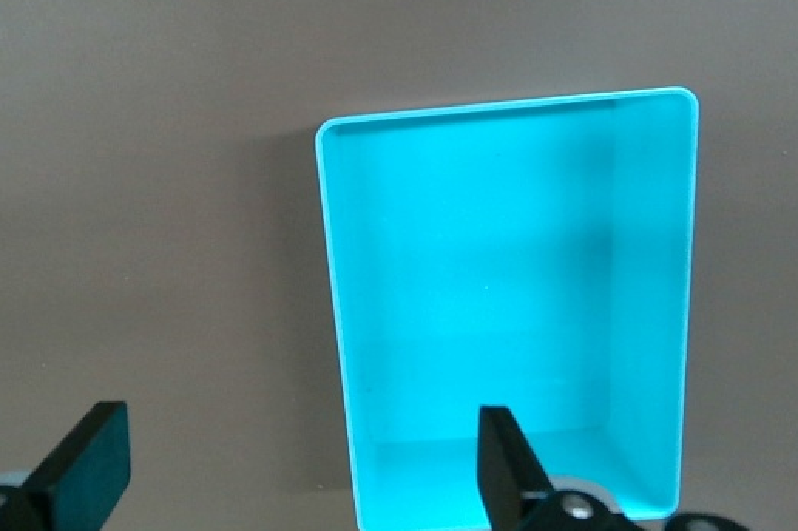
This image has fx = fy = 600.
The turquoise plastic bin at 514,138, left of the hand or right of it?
right
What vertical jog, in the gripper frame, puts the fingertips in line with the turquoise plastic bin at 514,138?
up: 73mm
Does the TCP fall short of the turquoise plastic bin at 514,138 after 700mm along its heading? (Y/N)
N
